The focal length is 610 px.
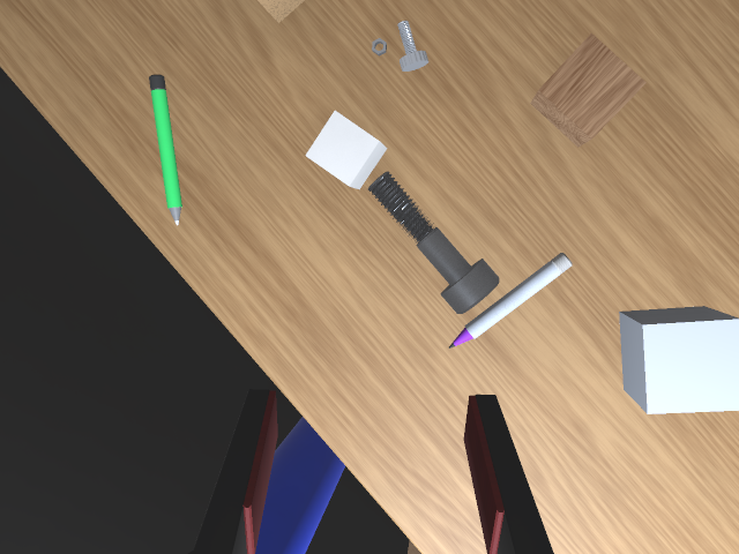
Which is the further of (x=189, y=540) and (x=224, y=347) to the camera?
(x=224, y=347)

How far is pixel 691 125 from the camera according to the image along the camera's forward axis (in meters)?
0.410

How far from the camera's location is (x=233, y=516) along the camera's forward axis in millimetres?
125

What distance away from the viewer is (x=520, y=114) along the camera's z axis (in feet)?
1.394

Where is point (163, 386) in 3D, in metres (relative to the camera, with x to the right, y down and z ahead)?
(-0.338, 0.179, 1.008)

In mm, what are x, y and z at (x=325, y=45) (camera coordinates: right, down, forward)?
(-32, -166, 440)

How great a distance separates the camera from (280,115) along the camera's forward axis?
44.9cm

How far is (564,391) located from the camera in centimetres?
43.8

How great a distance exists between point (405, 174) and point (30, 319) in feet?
2.202

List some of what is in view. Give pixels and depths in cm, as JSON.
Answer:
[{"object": "pen", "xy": [165, 146], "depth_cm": 45.2}, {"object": "marker", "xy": [514, 299], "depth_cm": 42.5}, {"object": "bolt", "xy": [437, 248], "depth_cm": 41.3}, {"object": "cube", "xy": [587, 91], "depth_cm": 37.5}, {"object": "nut", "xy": [379, 42], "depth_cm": 43.1}, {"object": "block", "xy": [345, 150], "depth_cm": 40.2}]

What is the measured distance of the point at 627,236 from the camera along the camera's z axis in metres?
0.422

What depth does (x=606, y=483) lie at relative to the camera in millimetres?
439

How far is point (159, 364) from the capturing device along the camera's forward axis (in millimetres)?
1046

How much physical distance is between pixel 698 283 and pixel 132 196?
1.359 feet

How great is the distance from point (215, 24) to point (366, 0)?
113mm

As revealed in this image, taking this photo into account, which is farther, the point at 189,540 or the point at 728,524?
the point at 189,540

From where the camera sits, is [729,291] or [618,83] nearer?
[618,83]

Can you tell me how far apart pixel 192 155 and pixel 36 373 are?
50.1 centimetres
